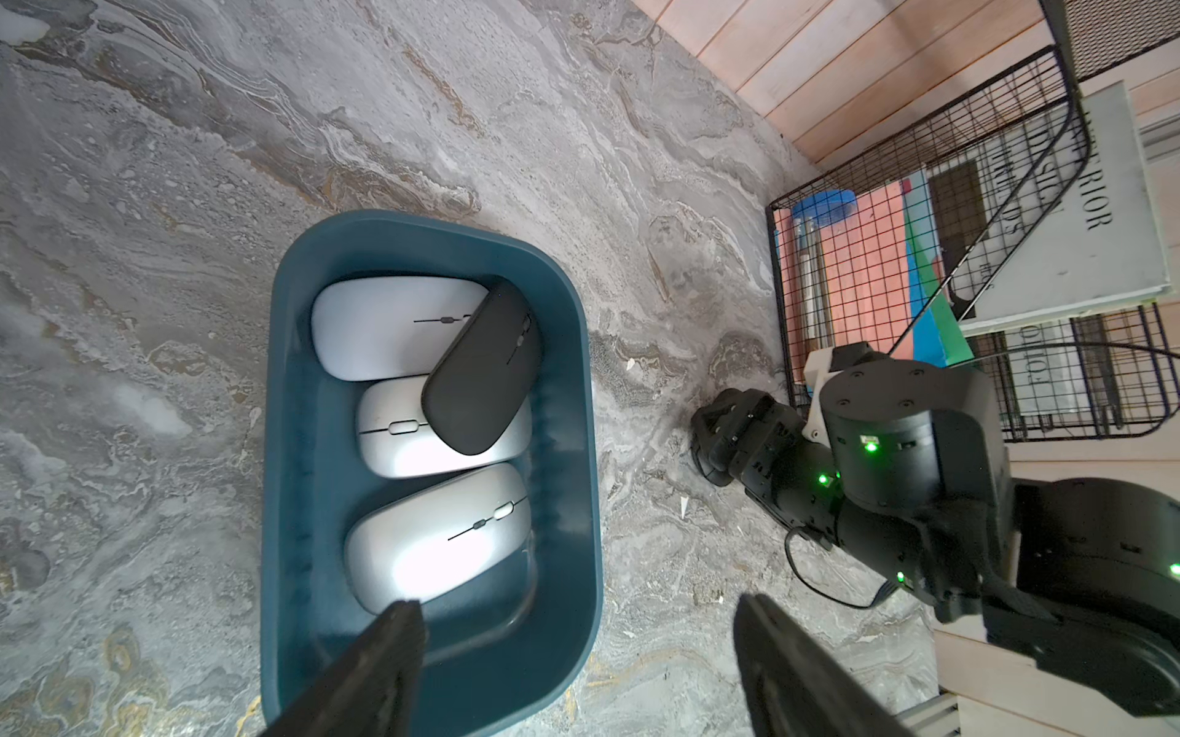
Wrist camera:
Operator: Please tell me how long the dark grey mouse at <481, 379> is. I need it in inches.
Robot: about 3.9 in
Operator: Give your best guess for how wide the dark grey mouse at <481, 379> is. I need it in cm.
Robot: about 5.6 cm
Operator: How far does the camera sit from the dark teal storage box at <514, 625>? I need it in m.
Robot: about 0.275 m
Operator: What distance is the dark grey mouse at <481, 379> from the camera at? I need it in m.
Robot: about 0.235 m
